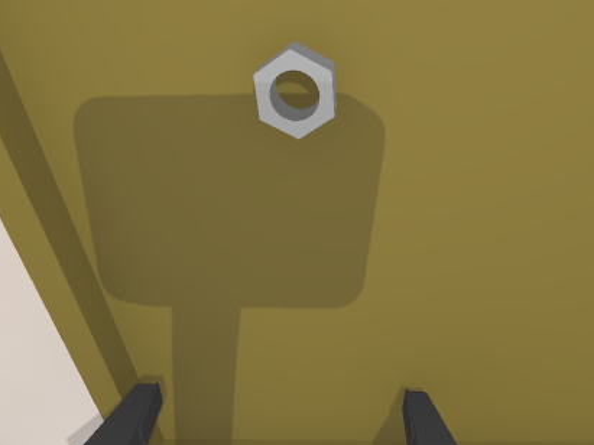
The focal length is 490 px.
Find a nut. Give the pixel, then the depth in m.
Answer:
(283,111), 0.088 m

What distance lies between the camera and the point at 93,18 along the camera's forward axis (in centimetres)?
8.9

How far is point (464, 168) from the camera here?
93 millimetres

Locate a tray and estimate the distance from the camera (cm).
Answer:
[480, 185], 9.4 cm

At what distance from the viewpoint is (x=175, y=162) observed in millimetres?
100

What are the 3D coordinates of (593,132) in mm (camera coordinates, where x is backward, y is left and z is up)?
(-86, -54, 16)

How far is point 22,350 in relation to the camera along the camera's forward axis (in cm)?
13.9

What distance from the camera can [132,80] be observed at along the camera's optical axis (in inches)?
3.67

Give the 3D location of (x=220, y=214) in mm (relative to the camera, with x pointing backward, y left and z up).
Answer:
(-105, 16, 1)

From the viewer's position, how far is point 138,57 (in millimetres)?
91

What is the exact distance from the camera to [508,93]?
8.5 cm

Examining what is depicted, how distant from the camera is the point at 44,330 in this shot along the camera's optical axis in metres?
0.134
